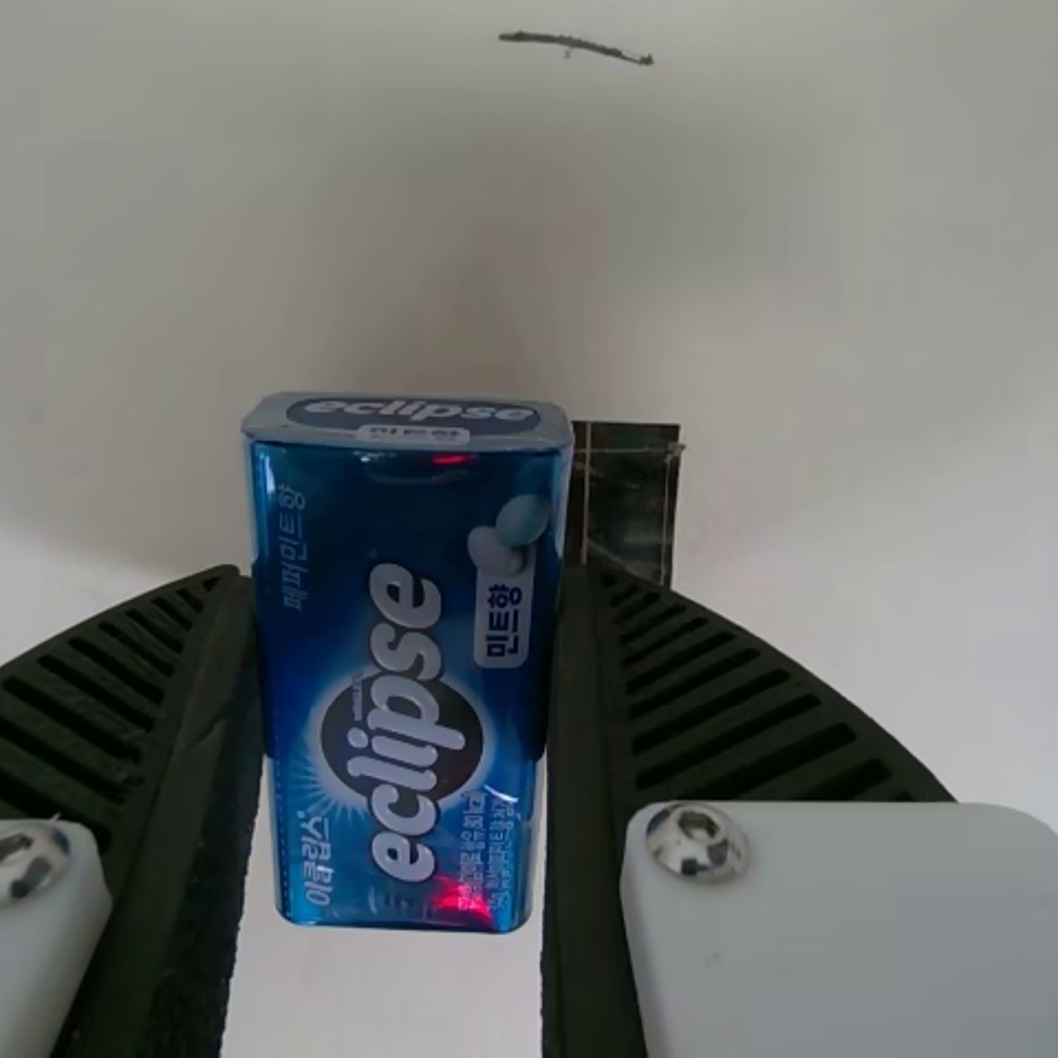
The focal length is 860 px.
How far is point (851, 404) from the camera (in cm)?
14.0
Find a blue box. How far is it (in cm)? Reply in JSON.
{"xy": [406, 512], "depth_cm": 10.4}
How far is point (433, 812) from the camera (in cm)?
11.8
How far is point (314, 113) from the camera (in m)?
0.126
